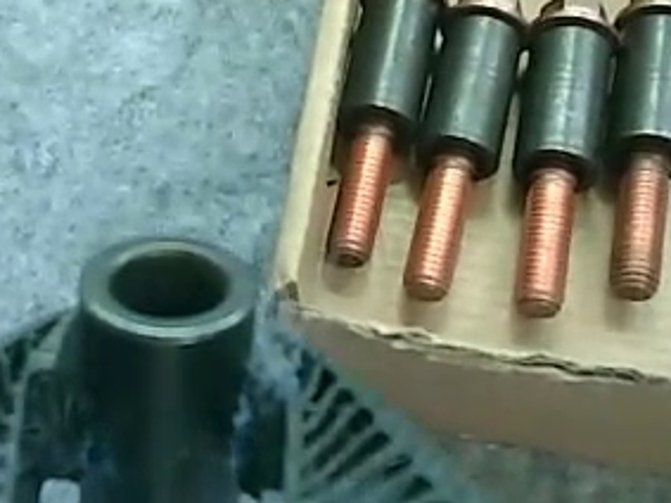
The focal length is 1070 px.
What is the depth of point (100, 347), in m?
0.110
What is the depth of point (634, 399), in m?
0.171
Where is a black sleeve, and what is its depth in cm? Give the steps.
Location: (157, 390)
Endpoints: (86, 404), (239, 420)
Span in pixels = √((239 - 86)² + (420 - 404)²) = 154 px
Physical span ≈ 1.7 cm
Distance from the camera = focal length × physical span / span in pixels = 1070 × 1.7 / 154 = 11.8 cm
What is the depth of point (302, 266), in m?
0.176
